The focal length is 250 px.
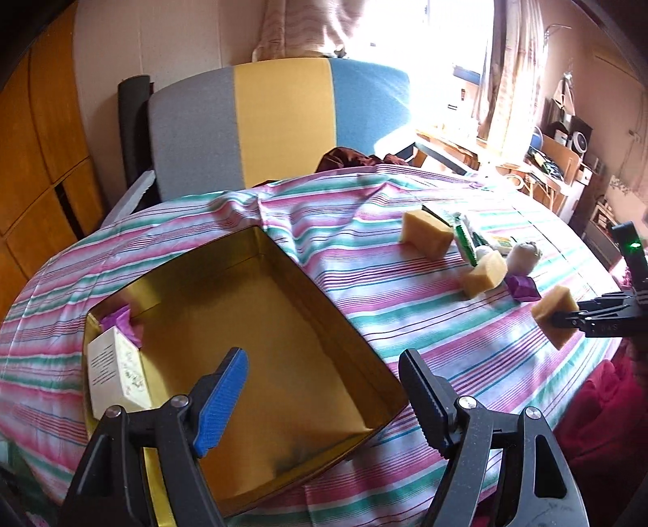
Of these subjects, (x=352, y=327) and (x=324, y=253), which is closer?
(x=352, y=327)

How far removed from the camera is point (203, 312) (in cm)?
28.3

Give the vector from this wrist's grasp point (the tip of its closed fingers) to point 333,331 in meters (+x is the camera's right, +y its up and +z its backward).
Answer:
(0.012, -0.013, -0.113)

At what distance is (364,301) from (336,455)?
0.175 m

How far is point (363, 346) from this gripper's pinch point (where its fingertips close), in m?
0.081

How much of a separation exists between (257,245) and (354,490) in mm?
309

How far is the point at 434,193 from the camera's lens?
1.706 feet

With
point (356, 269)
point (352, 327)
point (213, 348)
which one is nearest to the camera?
point (352, 327)

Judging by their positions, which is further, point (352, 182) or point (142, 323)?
point (352, 182)

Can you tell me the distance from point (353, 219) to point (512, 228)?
400mm

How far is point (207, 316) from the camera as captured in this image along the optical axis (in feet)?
0.916

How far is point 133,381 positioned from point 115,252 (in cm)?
34.0

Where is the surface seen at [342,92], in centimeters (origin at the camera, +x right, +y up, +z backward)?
(8.1, 75.6, -77.1)

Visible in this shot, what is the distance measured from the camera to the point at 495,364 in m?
0.227

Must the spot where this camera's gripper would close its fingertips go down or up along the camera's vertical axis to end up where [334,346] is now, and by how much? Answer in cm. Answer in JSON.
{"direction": "down", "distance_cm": 3.0}

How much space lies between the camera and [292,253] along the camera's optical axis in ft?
1.132

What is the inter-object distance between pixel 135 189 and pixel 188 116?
0.344m

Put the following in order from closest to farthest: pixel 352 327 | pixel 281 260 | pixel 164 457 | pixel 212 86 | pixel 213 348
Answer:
pixel 164 457 < pixel 352 327 < pixel 213 348 < pixel 281 260 < pixel 212 86

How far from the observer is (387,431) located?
0.615ft

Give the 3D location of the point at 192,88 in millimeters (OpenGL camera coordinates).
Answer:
(-500, 756, -640)

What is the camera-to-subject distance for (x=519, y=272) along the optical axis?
30.4 cm

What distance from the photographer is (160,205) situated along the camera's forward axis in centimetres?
43.7

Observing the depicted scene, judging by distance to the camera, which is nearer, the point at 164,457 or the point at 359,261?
the point at 164,457

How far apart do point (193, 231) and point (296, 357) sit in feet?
1.021

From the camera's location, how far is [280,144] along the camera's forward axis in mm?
845

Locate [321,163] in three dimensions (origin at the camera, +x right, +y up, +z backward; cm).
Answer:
(-0.2, 36.7, -69.6)

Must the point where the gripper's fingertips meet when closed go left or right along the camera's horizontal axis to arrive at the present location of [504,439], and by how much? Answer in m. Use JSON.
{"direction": "right", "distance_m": 0.061}
